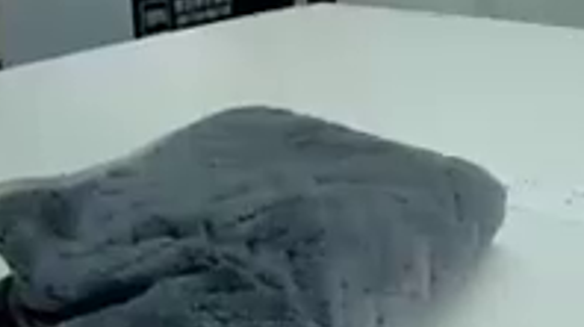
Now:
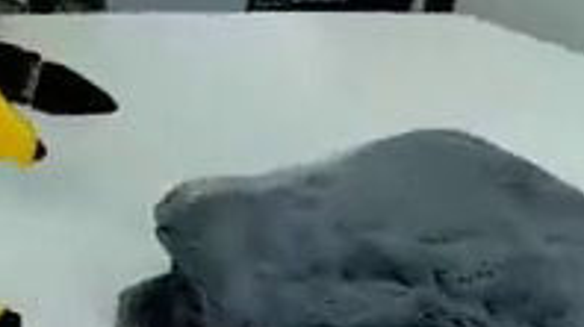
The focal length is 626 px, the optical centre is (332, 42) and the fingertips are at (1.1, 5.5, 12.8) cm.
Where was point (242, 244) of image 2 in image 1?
[47, 229]
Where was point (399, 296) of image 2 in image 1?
[168, 247]
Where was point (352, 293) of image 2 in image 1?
[134, 251]
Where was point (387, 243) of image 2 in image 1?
[172, 208]
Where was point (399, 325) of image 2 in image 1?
[167, 270]
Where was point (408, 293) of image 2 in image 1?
[176, 243]
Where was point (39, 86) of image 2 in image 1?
out of view
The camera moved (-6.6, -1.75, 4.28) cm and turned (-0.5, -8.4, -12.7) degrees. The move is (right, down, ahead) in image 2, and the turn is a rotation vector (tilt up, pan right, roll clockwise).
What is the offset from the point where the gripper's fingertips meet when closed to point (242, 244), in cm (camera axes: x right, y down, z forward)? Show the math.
In image 1: (47, 229)
Lens distortion: too large to triangulate
Estimated depth ≈ 20.4 cm
Right of the camera ≈ -3.1 cm
Down from the camera ≈ 6.9 cm
Offset = (right, down, depth) − fingertips = (-3.1, 6.9, 20.4) − (1.1, 5.5, 12.8) = (-4.2, 1.4, 7.6) cm
Would closing now pinch that exact spot? no
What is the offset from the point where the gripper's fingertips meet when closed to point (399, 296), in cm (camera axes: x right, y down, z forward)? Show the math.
In image 1: (168, 247)
Lens distortion: too large to triangulate
Estimated depth ≈ 19.0 cm
Right of the camera ≈ 2.2 cm
Down from the camera ≈ 8.2 cm
Offset = (right, down, depth) − fingertips = (2.2, 8.2, 19.0) − (1.1, 5.5, 12.8) = (1.1, 2.7, 6.2) cm
Would closing now pinch that exact spot? no
